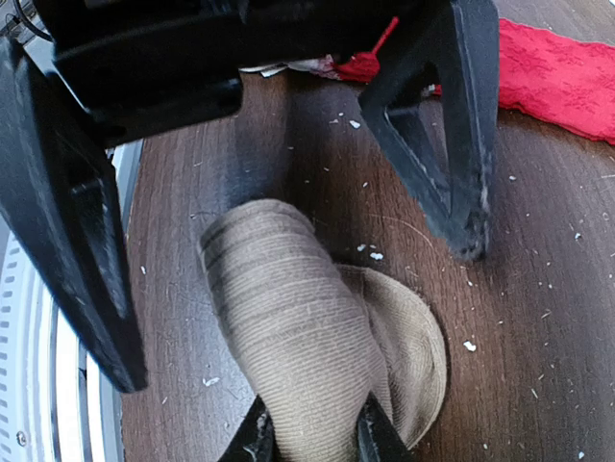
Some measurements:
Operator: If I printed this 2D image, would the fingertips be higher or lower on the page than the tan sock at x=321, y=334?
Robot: Lower.
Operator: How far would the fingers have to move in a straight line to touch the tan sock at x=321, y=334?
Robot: About 3.6 centimetres.
